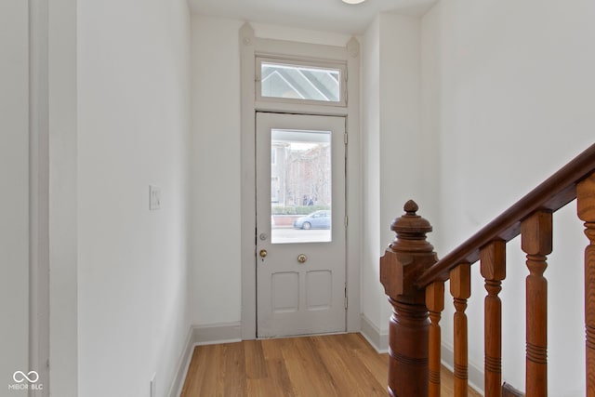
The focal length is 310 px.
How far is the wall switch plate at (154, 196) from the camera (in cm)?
143.2
